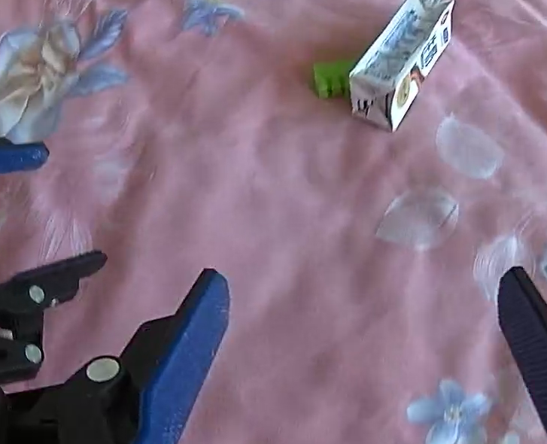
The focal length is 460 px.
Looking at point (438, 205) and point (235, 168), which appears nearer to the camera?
point (438, 205)

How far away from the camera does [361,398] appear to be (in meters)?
0.25

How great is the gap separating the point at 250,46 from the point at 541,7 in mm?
305

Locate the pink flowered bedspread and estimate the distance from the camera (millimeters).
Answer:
(290, 196), 323 millimeters

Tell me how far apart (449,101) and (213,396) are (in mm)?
283

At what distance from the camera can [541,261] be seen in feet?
0.88

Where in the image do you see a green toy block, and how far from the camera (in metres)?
[329, 79], 0.349 metres

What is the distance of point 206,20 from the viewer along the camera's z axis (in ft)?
1.35

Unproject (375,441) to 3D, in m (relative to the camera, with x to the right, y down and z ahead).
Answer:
(0.051, 0.124, 0.233)

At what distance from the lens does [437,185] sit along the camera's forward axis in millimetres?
307

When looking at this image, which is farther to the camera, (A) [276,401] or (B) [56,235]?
(B) [56,235]

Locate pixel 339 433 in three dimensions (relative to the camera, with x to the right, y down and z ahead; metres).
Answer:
(0.032, 0.120, 0.239)

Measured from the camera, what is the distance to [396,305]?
27.2 centimetres

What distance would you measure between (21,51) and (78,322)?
0.34 m

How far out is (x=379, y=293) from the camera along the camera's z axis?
27.8 centimetres

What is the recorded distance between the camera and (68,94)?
39.6 centimetres

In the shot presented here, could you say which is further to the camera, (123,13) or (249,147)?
(123,13)

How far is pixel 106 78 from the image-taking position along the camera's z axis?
399 millimetres

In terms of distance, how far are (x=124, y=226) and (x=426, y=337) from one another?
8.50 inches
